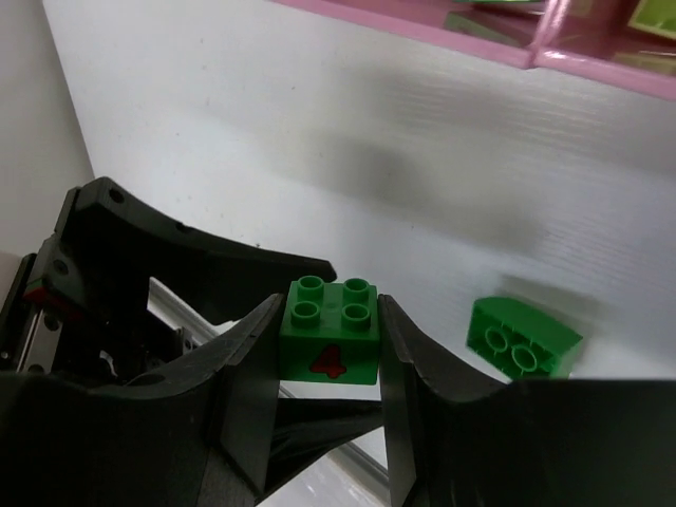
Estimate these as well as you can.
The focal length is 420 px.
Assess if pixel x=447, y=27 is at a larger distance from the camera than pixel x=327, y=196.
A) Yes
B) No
B
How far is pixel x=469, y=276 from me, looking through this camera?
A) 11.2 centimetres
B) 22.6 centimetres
B
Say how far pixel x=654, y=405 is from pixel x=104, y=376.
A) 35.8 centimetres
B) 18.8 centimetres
B
